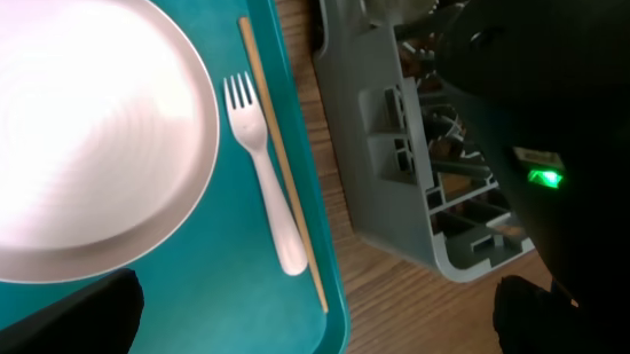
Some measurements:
Q: To approach the white plastic fork at 247,124 from its side facing away from the gripper, should you come in from the left or right, in the camera's view?
(A) left (B) right
A: (A)
Q: Once the picture is rotated 180 degrees, which would have the smaller top-origin y pixel value, the white plastic fork at 247,124 or the wooden stick at 245,26?
(A) the white plastic fork (B) the wooden stick
A: (A)
Q: If a tag for the gripper must sit beside it facing the white plastic fork at 247,124, should it go on the gripper's right or left side?
(A) right (B) left
A: (B)
